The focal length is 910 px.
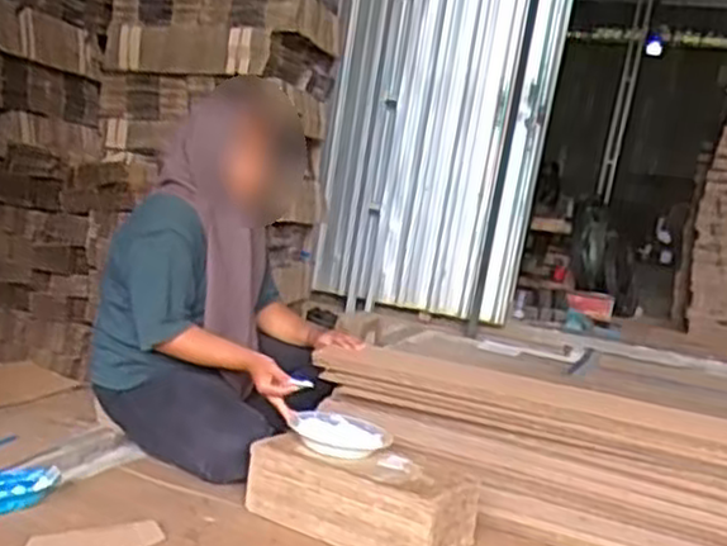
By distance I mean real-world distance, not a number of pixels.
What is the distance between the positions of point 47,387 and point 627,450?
1.415 meters

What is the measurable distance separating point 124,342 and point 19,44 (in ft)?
3.740

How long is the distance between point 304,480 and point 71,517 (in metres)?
0.423

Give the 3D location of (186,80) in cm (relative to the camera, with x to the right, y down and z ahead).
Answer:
(-55.8, -60.2, 287.8)

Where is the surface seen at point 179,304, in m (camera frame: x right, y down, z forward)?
(-0.378, 0.065, 1.835)

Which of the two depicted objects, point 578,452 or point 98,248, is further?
point 98,248

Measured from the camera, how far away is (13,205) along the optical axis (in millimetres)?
2418

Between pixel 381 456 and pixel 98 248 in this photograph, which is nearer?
pixel 381 456

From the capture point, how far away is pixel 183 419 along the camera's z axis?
1.867m

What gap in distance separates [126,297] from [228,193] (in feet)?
1.093

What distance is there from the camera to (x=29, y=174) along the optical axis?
2401 mm

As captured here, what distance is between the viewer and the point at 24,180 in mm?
2399

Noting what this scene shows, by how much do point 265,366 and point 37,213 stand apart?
3.334ft

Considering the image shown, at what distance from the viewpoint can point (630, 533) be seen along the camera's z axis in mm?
1721

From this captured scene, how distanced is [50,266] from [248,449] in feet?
3.421

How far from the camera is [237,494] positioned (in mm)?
1784

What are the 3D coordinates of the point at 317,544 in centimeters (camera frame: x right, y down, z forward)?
(-8.4, 49.7, 162.9)

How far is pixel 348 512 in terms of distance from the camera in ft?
5.233

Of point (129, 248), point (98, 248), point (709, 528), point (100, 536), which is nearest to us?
point (100, 536)

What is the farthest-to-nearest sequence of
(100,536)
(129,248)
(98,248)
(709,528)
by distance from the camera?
(98,248) → (129,248) → (709,528) → (100,536)

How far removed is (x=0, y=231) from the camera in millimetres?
2418

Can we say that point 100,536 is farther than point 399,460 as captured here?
No

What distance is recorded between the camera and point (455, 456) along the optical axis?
72.04 inches
